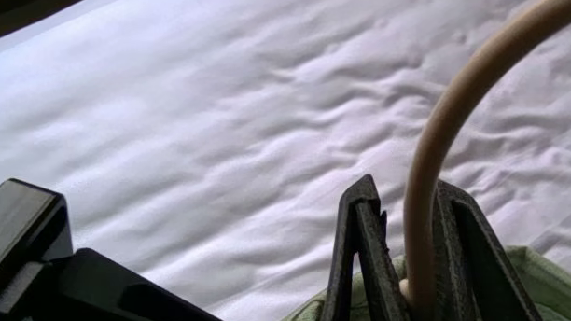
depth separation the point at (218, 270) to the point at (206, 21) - 142 mm
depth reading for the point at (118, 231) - 579 mm
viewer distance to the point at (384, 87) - 651 mm
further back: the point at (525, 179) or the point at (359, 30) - the point at (359, 30)
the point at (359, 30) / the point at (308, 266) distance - 285 mm
